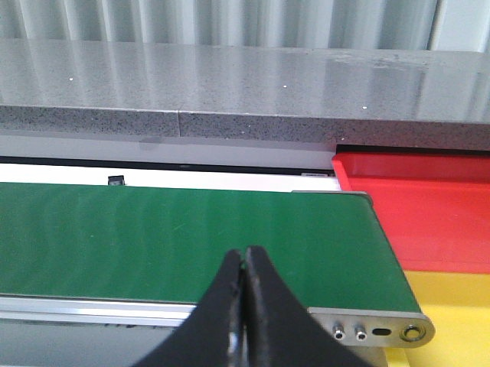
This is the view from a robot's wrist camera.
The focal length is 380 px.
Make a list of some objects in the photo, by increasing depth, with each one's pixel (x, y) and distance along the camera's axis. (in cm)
1. green metal-edged panel: [331, 250]; 29.9 cm
2. yellow panel: [458, 305]; 33.3 cm
3. red tray: [433, 211]; 47.1 cm
4. small black clip: [112, 180]; 51.4 cm

